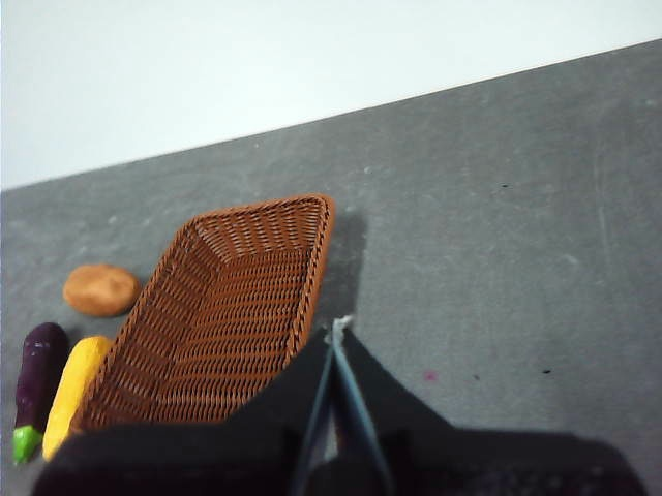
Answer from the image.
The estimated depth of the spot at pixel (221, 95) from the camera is 78 centimetres.
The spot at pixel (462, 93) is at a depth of 71 centimetres.
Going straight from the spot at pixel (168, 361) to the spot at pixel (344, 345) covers 39 centimetres.
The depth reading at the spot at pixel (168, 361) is 45 centimetres.
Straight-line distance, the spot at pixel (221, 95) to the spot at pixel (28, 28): 31 centimetres.
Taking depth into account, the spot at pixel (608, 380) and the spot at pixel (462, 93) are 50 centimetres apart.
